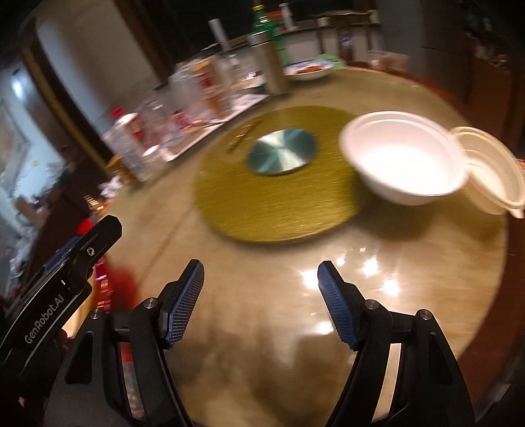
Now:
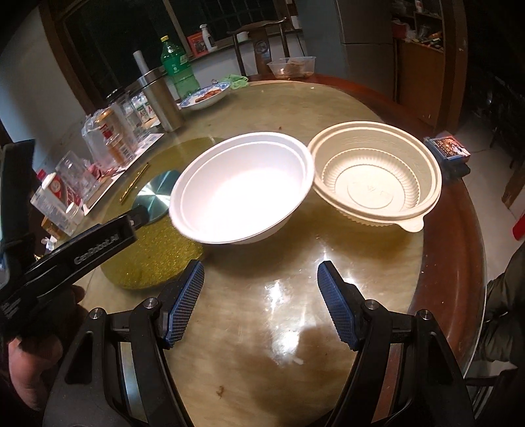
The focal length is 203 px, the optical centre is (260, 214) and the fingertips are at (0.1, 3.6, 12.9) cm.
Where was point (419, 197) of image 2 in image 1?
[513, 197]
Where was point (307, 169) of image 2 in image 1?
[456, 157]
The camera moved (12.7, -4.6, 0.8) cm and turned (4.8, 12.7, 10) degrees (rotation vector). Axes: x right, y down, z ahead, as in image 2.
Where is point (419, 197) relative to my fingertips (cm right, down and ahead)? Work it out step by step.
Same point in image 1: (513, 197)
Lens distortion: too large to triangulate
Estimated depth ~ 15.9 cm
Right of the camera ~ 16.3 cm
Down from the camera ~ -1.7 cm
From the fingertips = (right, down, depth) - fingertips = (16.3, -1.7, 15.9) - (0.1, 3.6, 12.9) = (16.2, -5.3, 3.0) cm
Between the fingers? no
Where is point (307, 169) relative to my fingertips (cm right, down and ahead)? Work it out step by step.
Same point in image 1: (456, 157)
Lens distortion: too large to triangulate
Estimated depth ~ 17.3 cm
Right of the camera ~ 4.2 cm
Down from the camera ~ -4.0 cm
From the fingertips = (right, down, depth) - fingertips = (4.2, -4.0, 17.3) - (0.1, 3.6, 12.9) = (4.1, -7.6, 4.4) cm
Between the fingers? no
